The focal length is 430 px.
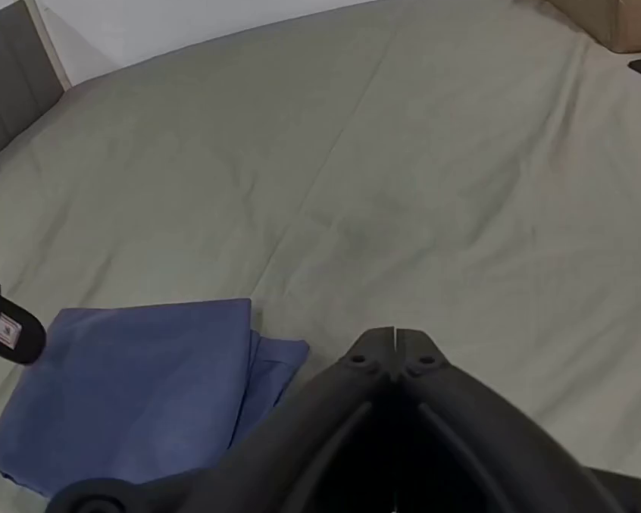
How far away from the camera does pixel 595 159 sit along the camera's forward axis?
0.349 meters

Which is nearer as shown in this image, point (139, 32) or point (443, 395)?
point (443, 395)

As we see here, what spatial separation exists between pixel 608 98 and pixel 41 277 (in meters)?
0.720

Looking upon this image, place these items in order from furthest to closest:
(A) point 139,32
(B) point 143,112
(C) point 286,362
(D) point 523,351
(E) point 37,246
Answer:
(A) point 139,32 → (B) point 143,112 → (E) point 37,246 → (C) point 286,362 → (D) point 523,351

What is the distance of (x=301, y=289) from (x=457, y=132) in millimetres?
250

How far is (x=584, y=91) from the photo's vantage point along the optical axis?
0.429 m

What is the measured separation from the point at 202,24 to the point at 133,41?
0.255m

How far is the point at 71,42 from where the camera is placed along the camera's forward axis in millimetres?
1193

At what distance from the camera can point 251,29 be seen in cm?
106.3

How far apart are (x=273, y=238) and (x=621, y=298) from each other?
299 millimetres

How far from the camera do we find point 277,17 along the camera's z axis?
1.081 meters

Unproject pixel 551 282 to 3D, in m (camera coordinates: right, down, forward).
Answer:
(0.165, 0.025, 0.285)

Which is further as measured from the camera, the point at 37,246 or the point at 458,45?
the point at 458,45

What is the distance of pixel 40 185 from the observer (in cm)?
67.9

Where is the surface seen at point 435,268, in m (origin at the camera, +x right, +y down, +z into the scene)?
(0.088, 0.011, 0.329)

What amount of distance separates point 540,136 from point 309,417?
41.8 centimetres

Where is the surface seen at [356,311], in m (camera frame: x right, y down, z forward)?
(0.026, 0.041, 0.325)

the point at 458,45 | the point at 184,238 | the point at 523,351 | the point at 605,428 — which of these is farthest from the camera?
the point at 458,45

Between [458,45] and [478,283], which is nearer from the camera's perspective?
[478,283]

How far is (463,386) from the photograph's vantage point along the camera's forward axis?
0.085 m

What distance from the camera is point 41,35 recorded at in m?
1.138

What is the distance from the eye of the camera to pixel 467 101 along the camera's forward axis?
485 mm

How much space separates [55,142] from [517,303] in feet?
3.145
